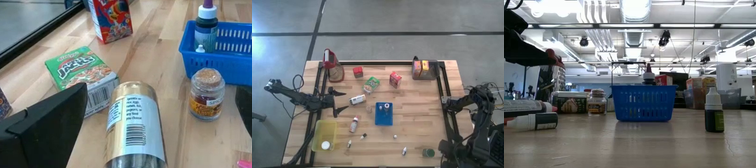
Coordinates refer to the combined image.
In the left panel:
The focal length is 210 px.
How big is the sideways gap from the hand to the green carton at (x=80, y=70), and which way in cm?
left: 11.6 cm
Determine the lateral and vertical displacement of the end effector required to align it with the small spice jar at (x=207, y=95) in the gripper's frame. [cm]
right: 7.5 cm; down: 8.9 cm
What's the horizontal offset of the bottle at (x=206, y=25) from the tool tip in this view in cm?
right: 10.3 cm
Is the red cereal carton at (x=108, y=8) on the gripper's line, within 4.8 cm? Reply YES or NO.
NO
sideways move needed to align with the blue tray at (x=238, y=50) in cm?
right: 18.4 cm
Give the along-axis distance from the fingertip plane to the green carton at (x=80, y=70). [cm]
22.4 cm
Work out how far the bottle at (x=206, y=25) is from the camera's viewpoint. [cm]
37.9 cm
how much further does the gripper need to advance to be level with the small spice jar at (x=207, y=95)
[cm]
14.7 cm
